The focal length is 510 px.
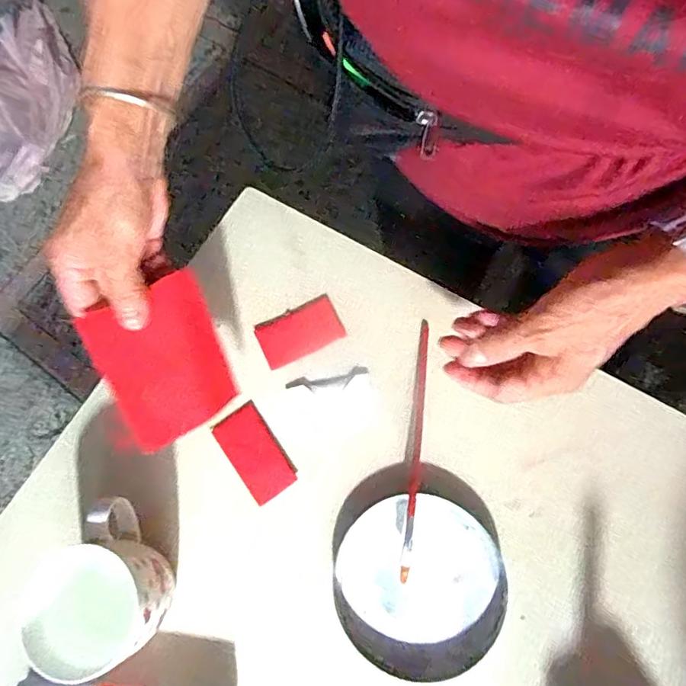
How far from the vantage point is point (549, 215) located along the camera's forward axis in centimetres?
34.3

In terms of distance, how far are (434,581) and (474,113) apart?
33.5 centimetres

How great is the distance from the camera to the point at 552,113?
0.27m

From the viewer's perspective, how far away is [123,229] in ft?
1.12

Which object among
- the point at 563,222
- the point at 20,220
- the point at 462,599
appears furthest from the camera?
the point at 20,220

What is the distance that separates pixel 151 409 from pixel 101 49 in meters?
0.24

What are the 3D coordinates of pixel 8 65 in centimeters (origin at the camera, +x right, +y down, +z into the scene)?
(-90.0, -74.7, 136.8)

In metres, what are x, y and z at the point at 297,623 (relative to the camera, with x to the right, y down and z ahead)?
(-0.035, 0.215, 0.390)

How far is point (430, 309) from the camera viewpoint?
458mm

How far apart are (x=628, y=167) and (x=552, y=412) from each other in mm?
194

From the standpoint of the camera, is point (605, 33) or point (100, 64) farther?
point (100, 64)

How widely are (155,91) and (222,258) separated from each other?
0.18 meters

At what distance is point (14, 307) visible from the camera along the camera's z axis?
120.4cm

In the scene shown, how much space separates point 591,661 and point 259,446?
29.5 cm

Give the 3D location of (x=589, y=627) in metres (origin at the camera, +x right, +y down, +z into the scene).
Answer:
(0.182, 0.210, 0.376)

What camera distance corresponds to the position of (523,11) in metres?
0.21

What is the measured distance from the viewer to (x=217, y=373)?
400 mm

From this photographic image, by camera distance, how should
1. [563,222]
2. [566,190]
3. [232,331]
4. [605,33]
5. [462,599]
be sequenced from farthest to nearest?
[232,331] → [462,599] → [563,222] → [566,190] → [605,33]

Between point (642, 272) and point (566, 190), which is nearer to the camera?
point (642, 272)

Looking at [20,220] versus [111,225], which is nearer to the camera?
[111,225]

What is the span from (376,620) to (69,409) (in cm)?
99.8

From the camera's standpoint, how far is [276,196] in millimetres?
515

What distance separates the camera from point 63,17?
1.39 m
